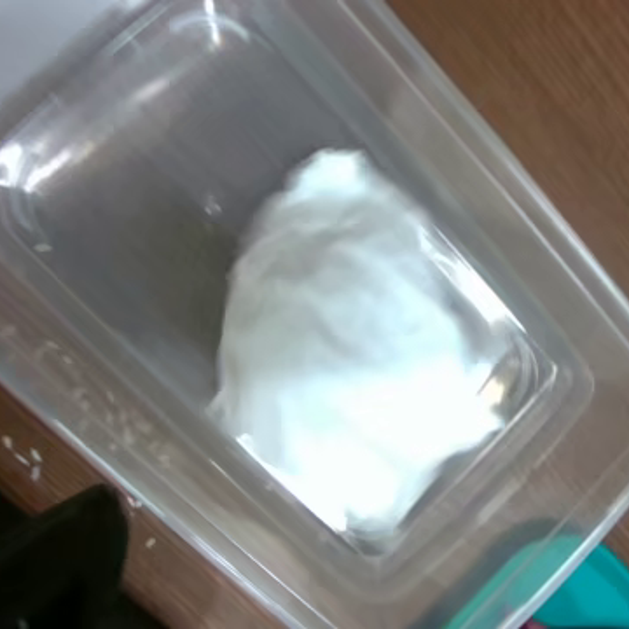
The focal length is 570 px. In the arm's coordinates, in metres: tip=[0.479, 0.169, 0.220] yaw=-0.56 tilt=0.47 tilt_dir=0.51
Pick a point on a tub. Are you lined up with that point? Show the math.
Tub: at (624, 357)
Going straight down, the gripper lands at: (300, 362)
Error right in the picture ≈ 0.140 m
Error up in the picture ≈ 0.008 m
Picture right, in the arm's axes = (cos(yaw), sin(yaw)) = (cos(-0.56), sin(-0.56)) = (0.847, -0.531)
Picture up, in the arm's axes = (-sin(yaw), cos(yaw)) = (0.531, 0.847)
Move = error right * picture right + error up * picture up = 0.140 * (0.847, -0.531) + 0.008 * (0.531, 0.847) = (0.123, -0.068) m
Goal = tip + move = (0.479, 0.169) + (0.123, -0.068) = (0.602, 0.101) m
Distance to move = sqrt(0.123^2 + (-0.068)^2) = 0.141 m
Lined up (within 0.02 m)? 0.141 >= 0.02, so no
